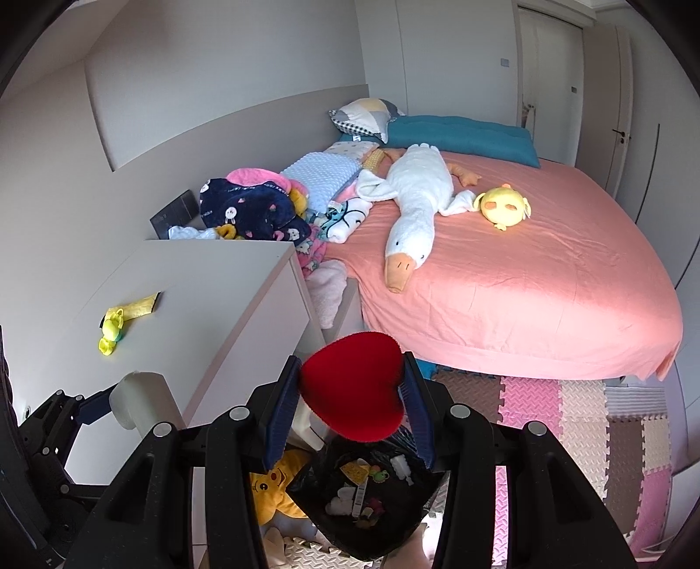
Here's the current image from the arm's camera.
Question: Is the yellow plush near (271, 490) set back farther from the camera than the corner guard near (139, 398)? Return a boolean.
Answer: True

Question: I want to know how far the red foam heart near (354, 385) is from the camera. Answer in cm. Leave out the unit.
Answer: 10.2

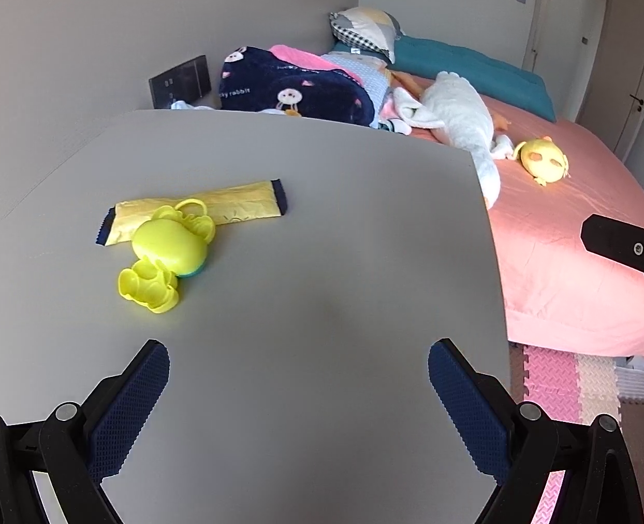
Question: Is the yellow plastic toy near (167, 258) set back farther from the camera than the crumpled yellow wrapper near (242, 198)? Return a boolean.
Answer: False

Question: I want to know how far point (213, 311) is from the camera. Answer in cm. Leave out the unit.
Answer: 18.2

